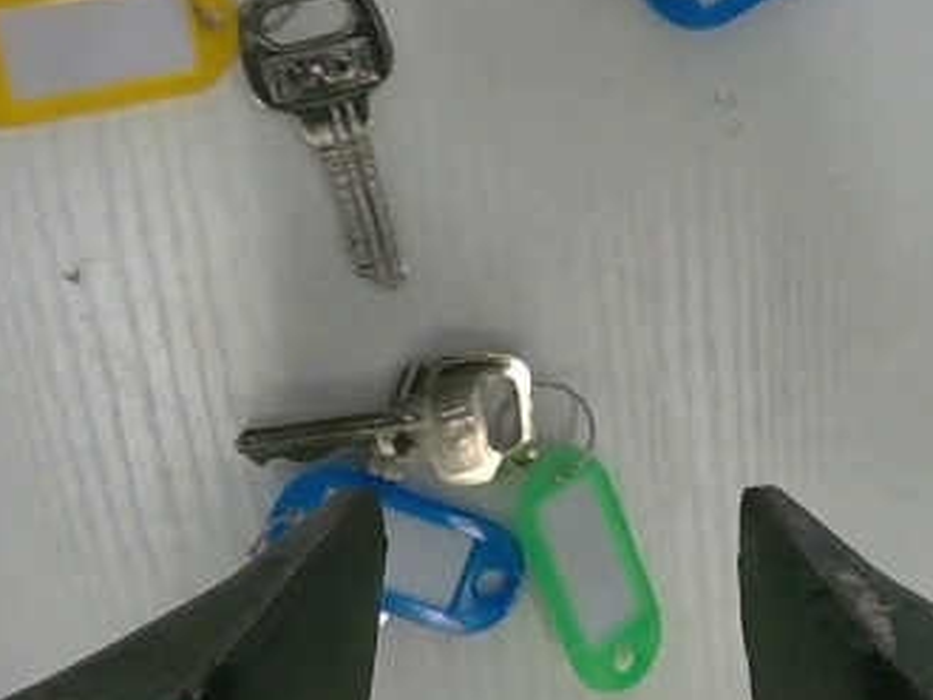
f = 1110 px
Prompt: Looking at a transparency of this image from its reverse side, is the yellow-tagged key located at (55, 46) to the left or right?
Response: right

Prompt: Is the yellow-tagged key located at (55, 46) the wrong answer to 'which is more to the right in this image, the yellow-tagged key located at (55, 46) or the silver key located at (319, 80)?'
Response: yes

Prompt: In standard pixel coordinates, does the green tag located at (585, 556) have a smaller x-coordinate than the silver key located at (319, 80)?
Response: no

